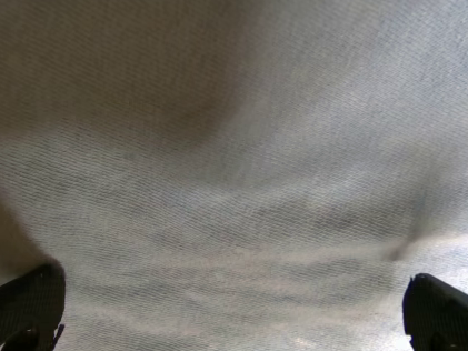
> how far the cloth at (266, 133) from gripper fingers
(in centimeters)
around 4.2 cm
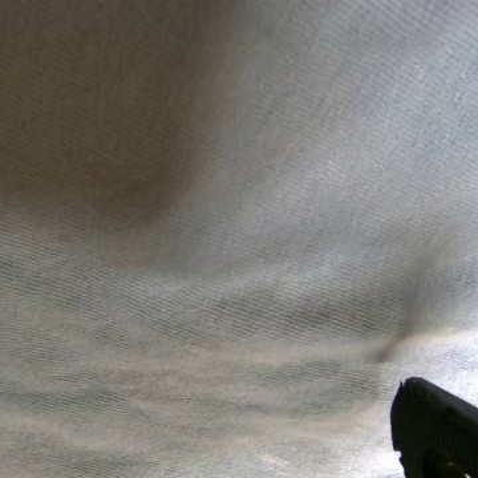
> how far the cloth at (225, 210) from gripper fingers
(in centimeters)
around 4.2 cm
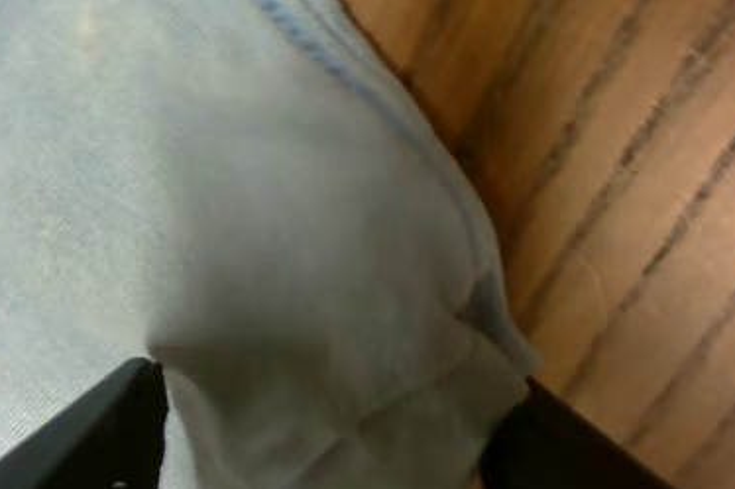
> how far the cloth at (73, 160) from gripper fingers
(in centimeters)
around 5.1 cm
